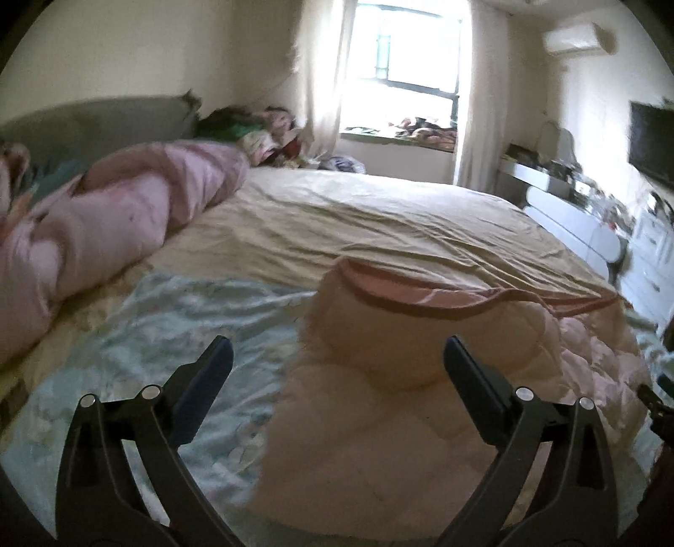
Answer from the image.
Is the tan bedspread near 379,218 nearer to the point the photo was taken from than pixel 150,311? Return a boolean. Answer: False
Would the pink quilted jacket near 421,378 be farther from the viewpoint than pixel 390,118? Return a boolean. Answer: False
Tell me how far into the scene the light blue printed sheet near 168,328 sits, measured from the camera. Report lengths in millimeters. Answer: Roughly 366 mm from the viewpoint.
